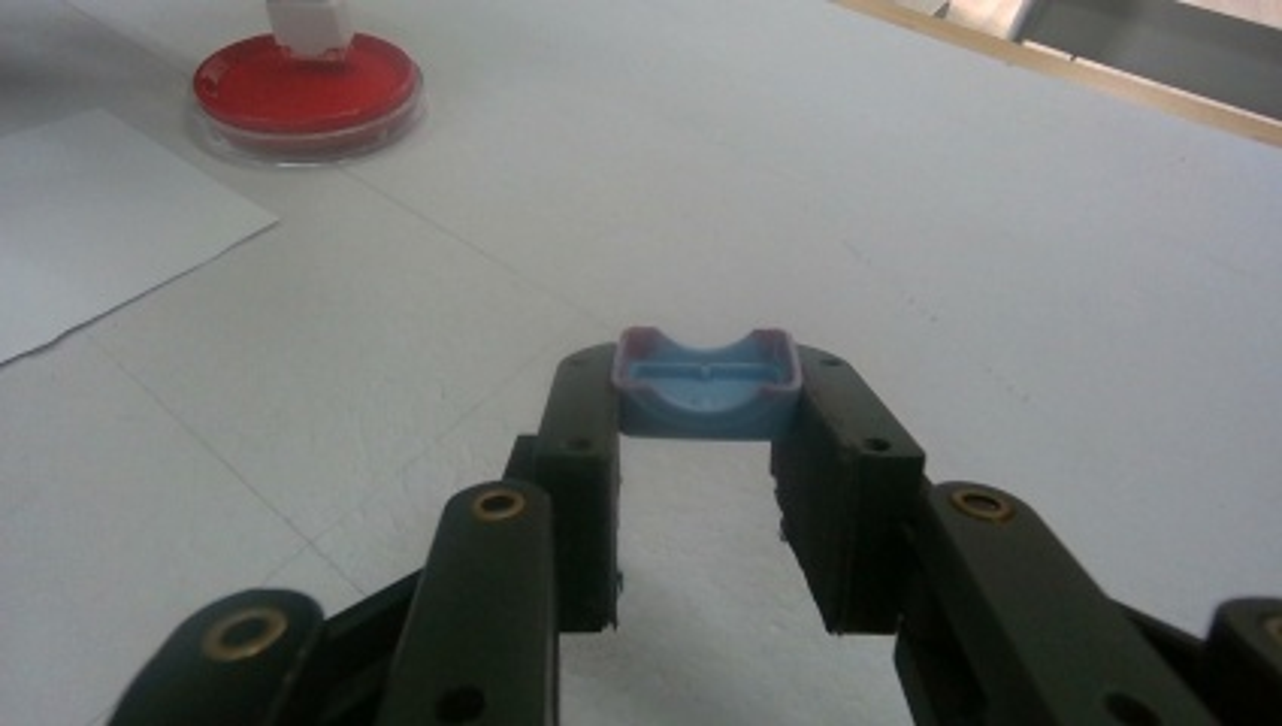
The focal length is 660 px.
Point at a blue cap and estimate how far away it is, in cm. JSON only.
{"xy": [702, 382], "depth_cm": 8.3}
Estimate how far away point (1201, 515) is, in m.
0.164
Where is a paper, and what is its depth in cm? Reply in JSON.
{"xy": [107, 213], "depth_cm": 20.1}
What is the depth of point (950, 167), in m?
0.267
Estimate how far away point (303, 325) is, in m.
0.179
